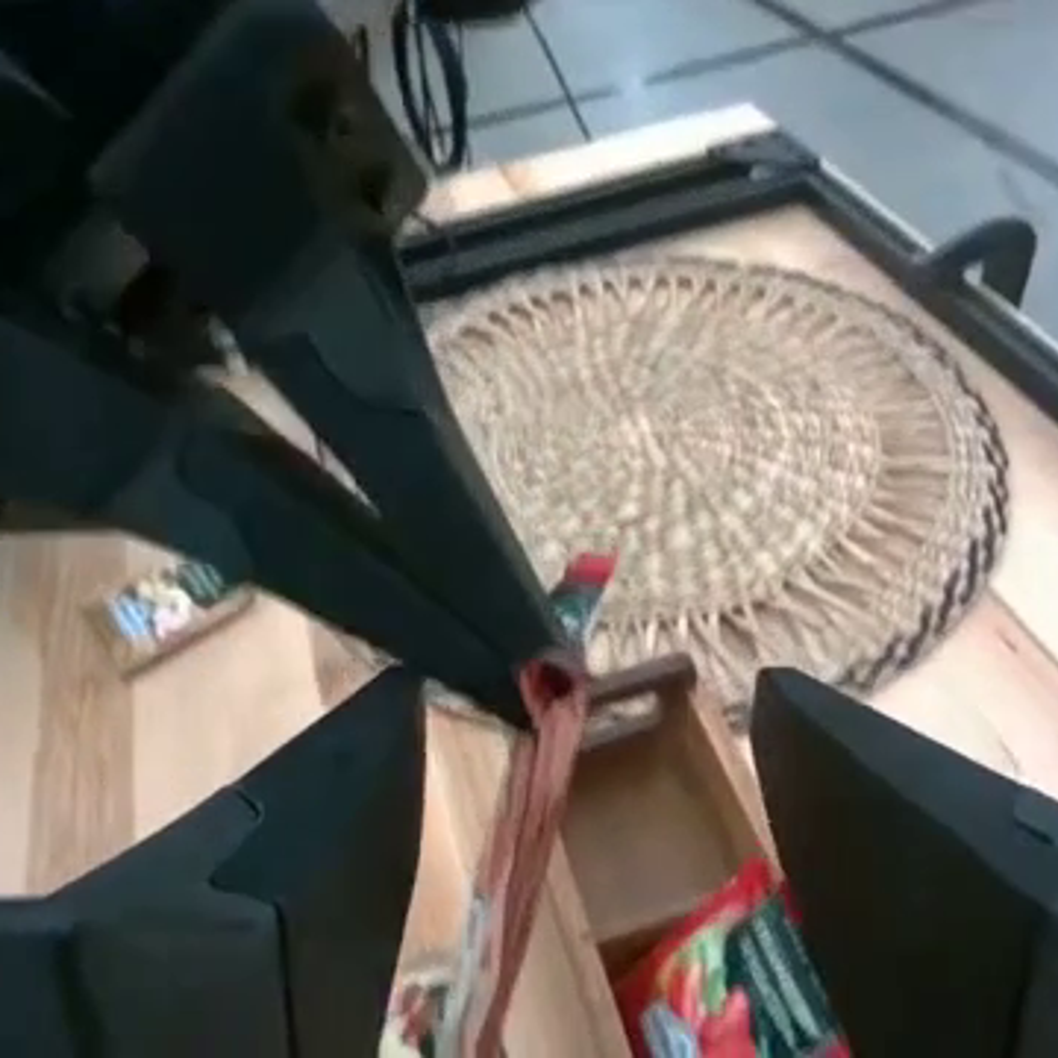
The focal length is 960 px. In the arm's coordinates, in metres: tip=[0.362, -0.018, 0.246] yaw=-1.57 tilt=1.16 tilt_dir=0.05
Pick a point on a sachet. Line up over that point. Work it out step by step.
Sachet: pixel (527, 794)
Going straight down, the gripper lands at: (594, 726)
Offset right in the image ≈ -0.009 m
Offset up in the image ≈ -0.006 m
Image right, in the arm's axes = (cos(yaw), sin(yaw)) = (cos(-1.57), sin(-1.57)) = (0.001, -1.000)
Image up, in the arm's axes = (-sin(yaw), cos(yaw)) = (1.000, 0.001)
Move = offset right × image right + offset up × image up = -0.009 × (0.001, -1.000) + (-0.006) × (1.000, 0.001) = (-0.006, 0.009) m
Goal = tip + move = (0.362, -0.018) + (-0.006, 0.009) = (0.356, -0.009) m
Length of the move = √((-0.006)² + 0.009²) = 0.011 m
Lined up already (within 0.02 m)? 0.011 < 0.02, so yes
